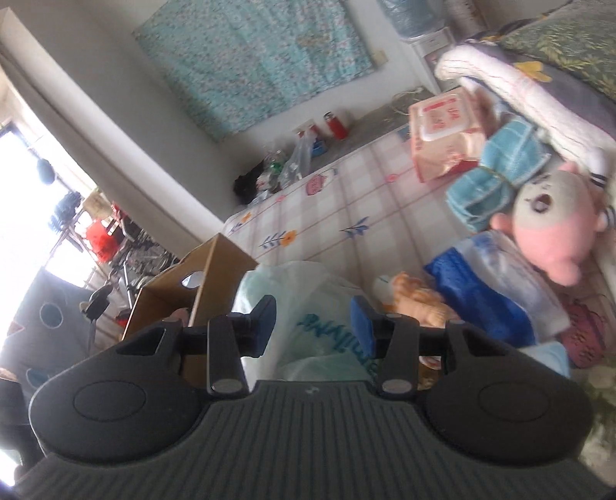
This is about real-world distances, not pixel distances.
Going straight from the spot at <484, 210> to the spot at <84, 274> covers 2.79 meters.
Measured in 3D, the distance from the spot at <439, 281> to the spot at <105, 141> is 1.79 meters.
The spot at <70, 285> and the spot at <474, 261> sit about 2.68 meters from each other.
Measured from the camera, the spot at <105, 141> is 1.30 meters away.
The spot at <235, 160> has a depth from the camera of 2.02 meters.
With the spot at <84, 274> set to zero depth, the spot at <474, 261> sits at -1.73 meters.
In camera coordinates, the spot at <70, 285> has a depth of 1.75 meters.
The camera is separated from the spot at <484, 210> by 0.27 meters.
